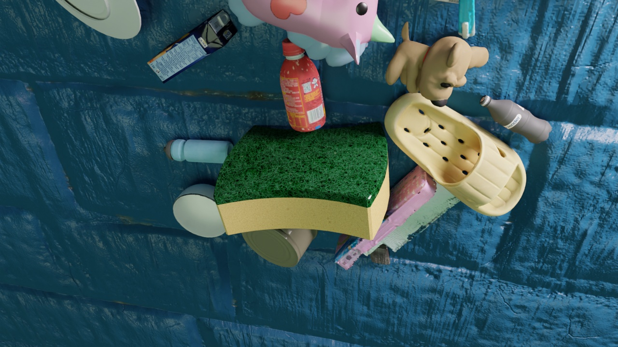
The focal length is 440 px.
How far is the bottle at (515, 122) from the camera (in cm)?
64.4
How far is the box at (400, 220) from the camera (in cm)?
77.4
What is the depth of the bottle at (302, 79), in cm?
66.7
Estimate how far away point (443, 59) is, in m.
0.55
